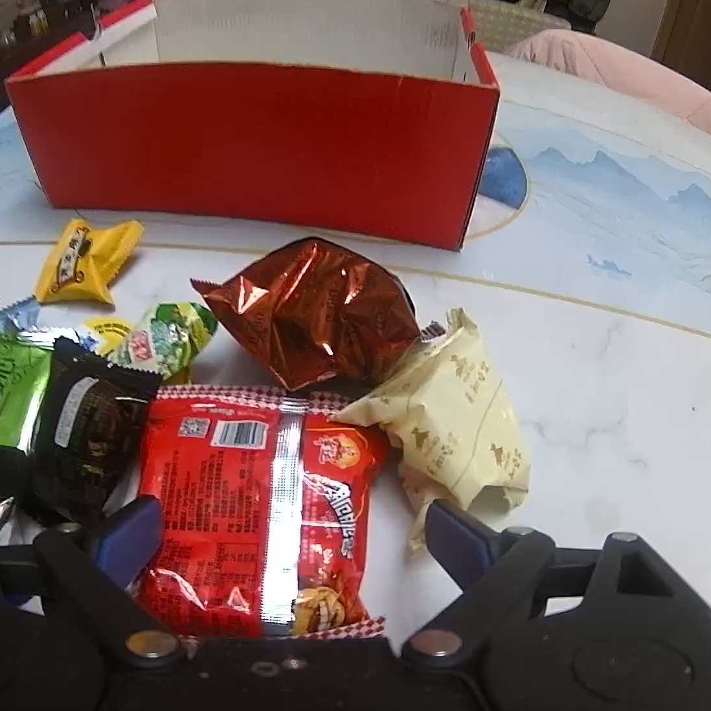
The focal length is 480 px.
Teleop here, how wide is the crinkled copper foil bag so I can set the jaws?
about 62 mm
Between the crinkled copper foil bag located at <318, 312> and the red snack packet located at <261, 484>, what's the distance?
about 64 mm
